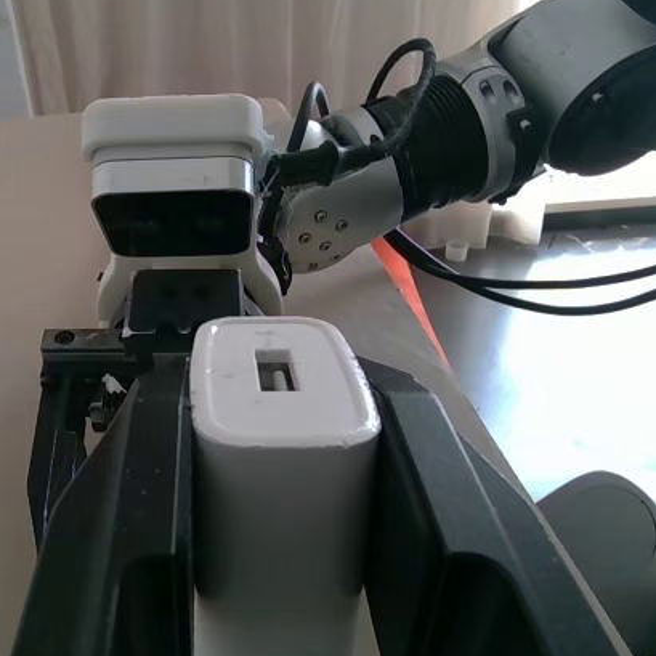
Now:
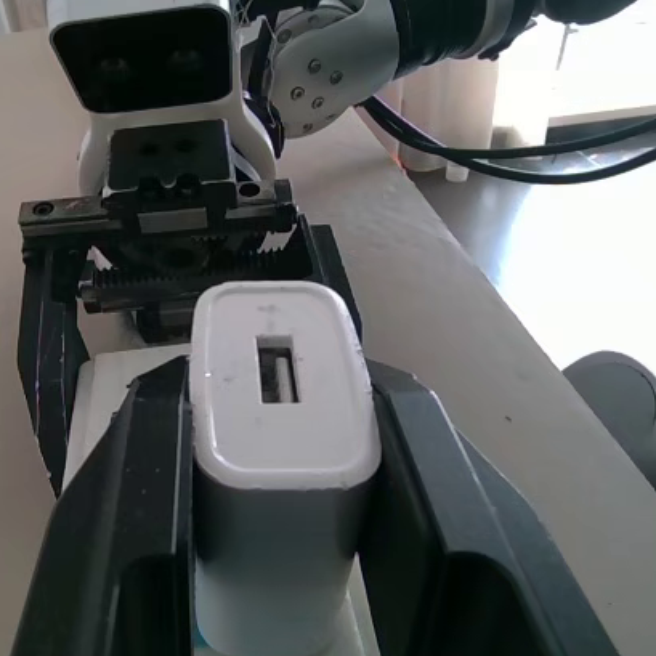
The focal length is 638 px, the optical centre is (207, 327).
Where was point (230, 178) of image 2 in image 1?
hidden
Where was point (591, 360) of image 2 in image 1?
[585, 480]
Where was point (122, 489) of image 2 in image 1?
on the gripper
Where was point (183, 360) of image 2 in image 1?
on the gripper
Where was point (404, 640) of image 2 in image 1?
on the gripper
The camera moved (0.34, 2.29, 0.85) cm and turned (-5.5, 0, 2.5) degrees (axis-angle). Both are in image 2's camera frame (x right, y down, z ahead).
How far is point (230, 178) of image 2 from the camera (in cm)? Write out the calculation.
In image 1: hidden, so can't triangulate
Depth by eye: about 16.7 cm
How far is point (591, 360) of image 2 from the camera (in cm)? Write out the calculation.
In image 1: (585, 480)
Lens distortion: small
Without the rotation = (585, 480) rotated by (5.5, 0, -2.5) degrees = (584, 400)
Parallax in y = 400 - 360 = 40 px
Pixels from centre = 400 - 327 = 73 px
Depth = (focal length * move down - pixels from centre * move ahead) / parallax = (638 * 2.29 - 73 * 0.85) / 40 = (1461.02 - 62.05) / 40 = 1398.97 / 40 = 35.0 cm
